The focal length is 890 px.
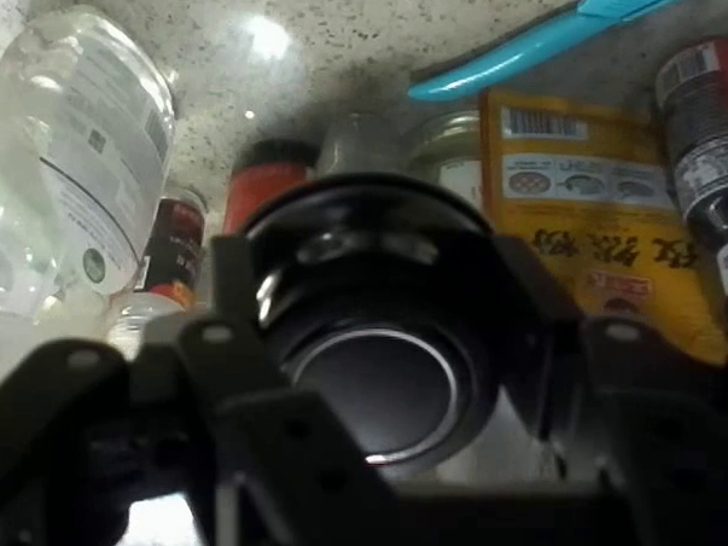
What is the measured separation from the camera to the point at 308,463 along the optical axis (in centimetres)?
9.4

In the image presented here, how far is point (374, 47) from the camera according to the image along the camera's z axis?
45.7cm

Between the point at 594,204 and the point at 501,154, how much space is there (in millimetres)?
50

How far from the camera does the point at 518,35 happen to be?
1.463 ft

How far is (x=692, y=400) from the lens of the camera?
113mm

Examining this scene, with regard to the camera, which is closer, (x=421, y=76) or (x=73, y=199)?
(x=73, y=199)

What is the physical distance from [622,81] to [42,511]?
430 mm

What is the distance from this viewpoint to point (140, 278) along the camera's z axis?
514mm

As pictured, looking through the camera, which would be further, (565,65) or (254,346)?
(565,65)

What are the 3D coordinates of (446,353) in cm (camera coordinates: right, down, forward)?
(1.4, 1.4, 16.4)

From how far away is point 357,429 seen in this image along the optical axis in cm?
17.0

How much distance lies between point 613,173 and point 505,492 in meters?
0.372

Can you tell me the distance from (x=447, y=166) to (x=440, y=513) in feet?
1.265

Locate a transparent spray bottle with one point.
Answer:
[80, 150]

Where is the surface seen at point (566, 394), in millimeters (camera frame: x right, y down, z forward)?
(30, 18, 142)

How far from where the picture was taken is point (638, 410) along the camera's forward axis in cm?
11.0

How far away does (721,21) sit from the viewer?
441 mm

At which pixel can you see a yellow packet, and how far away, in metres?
(587, 222), 0.440 metres

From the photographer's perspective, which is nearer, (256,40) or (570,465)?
(570,465)
